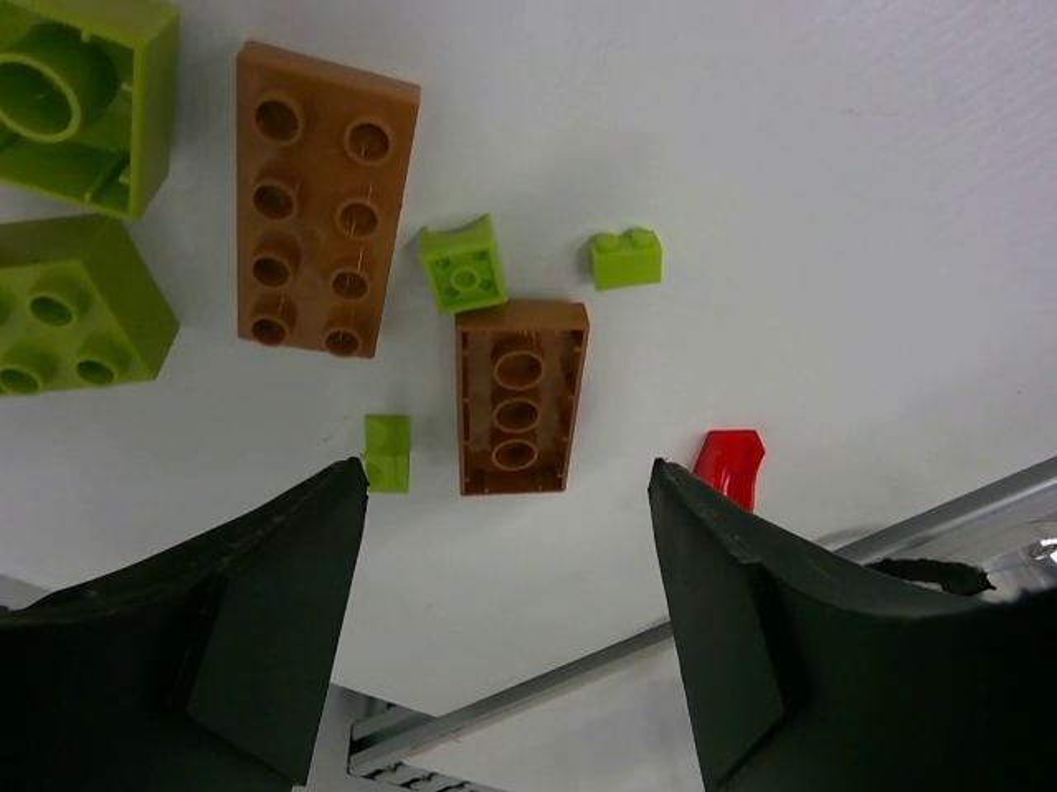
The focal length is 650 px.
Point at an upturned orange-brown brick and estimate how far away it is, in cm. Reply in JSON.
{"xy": [519, 396], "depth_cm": 16.8}
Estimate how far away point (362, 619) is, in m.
0.27
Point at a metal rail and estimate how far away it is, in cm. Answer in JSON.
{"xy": [625, 652], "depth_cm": 30.1}
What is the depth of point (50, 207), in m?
0.13
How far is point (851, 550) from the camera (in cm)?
25.9
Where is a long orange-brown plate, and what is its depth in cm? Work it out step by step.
Position in the image: (322, 198)
Edge pixels: (283, 346), (332, 63)
Span in the image = √((332 − 283)² + (346 − 63)²) = 287 px
Real span ≈ 6.0 cm
Depth = focal length × real span / span in the image = 650 × 6.0 / 287 = 13.6 cm
